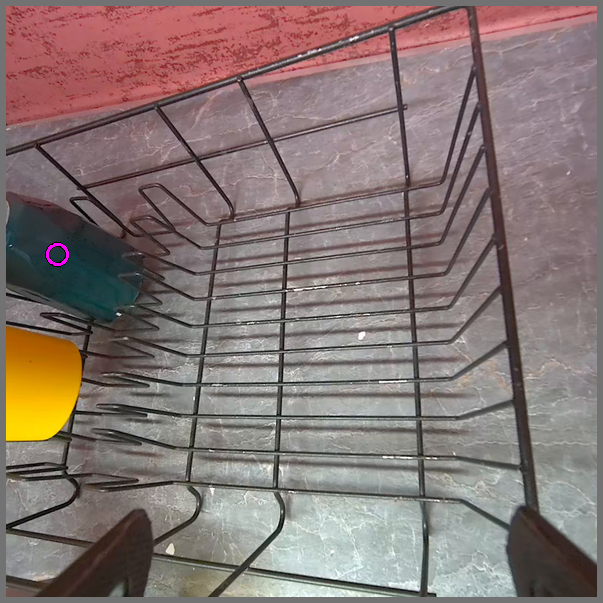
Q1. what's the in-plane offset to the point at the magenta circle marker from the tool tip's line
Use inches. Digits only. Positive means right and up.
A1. -8.7, 0.1

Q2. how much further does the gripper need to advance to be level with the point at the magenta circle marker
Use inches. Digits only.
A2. 8.9

